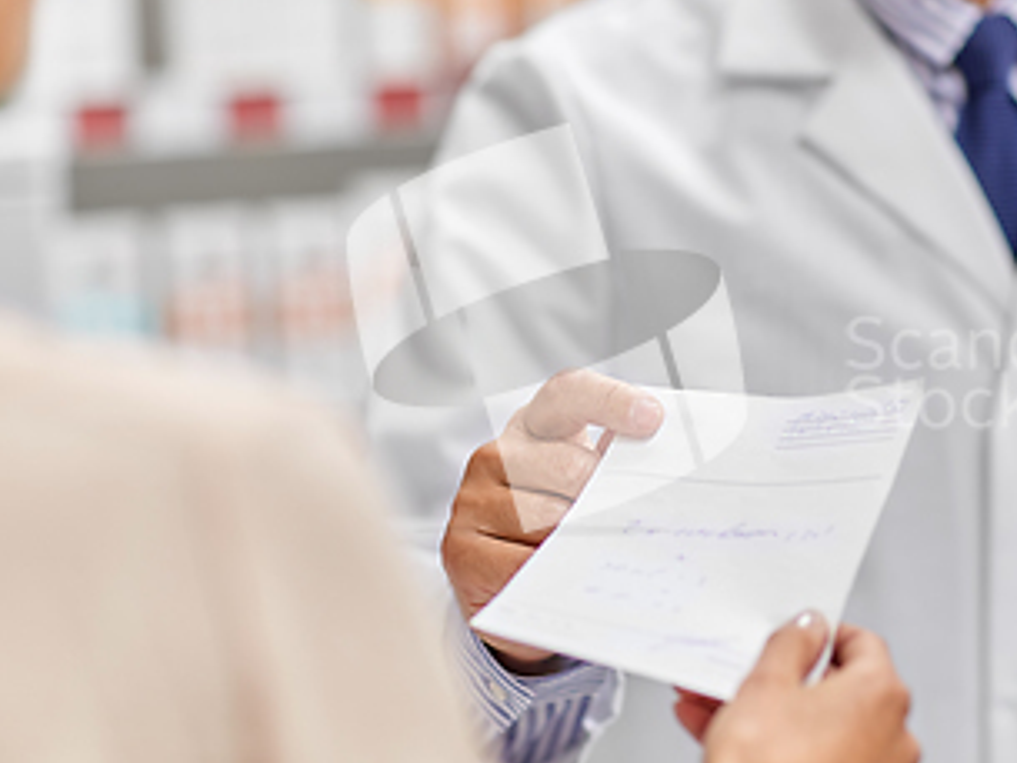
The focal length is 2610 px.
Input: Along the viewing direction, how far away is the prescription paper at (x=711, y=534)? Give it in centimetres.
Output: around 106 centimetres
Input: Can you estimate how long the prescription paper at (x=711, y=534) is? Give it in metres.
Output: around 0.19 metres
